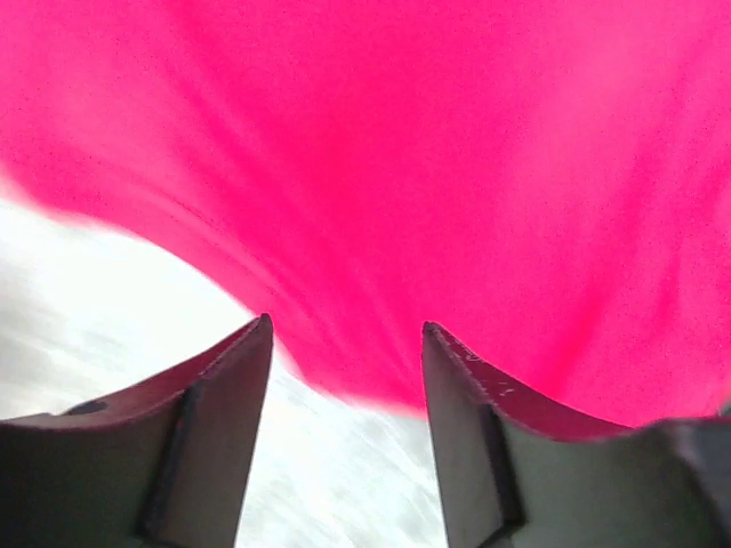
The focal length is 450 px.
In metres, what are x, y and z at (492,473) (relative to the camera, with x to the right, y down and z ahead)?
(0.020, 0.030, 0.069)

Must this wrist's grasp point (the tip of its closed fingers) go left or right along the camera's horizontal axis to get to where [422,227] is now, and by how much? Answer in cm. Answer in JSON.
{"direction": "right", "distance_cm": 3.7}

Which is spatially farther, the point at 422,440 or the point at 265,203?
the point at 422,440

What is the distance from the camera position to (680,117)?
232 millimetres

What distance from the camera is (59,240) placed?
0.217 meters

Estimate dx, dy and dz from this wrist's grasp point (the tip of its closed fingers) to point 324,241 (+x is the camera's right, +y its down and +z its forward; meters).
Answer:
(-0.014, -0.036, 0.084)

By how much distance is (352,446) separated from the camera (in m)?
0.287

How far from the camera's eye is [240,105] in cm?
20.3

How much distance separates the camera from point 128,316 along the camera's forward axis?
236 millimetres

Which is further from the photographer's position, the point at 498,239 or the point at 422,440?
the point at 422,440

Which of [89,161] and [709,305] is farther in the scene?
[709,305]

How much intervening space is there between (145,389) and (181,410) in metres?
0.013

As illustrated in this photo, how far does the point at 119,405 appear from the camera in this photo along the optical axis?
7.5cm

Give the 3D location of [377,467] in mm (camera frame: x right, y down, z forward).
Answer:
(9, 127, 297)

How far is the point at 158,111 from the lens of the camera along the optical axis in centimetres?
20.0

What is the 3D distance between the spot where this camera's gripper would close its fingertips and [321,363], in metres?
0.117

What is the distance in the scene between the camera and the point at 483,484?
0.239 ft

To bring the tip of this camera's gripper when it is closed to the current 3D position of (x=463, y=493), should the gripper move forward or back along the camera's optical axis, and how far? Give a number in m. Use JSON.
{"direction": "back", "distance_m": 0.061}

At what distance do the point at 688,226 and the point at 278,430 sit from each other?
271 millimetres

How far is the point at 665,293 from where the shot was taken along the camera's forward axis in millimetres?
271

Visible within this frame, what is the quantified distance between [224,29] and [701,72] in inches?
9.22

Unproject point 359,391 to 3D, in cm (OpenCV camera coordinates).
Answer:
(-0.3, 6.9, 27.2)

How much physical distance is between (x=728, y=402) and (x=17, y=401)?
45.8cm

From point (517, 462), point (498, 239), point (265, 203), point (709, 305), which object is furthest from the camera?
point (709, 305)

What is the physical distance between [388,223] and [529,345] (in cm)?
12.0

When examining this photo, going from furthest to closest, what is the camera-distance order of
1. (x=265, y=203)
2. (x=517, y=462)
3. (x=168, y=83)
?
(x=265, y=203) → (x=168, y=83) → (x=517, y=462)

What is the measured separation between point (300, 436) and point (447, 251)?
146 mm
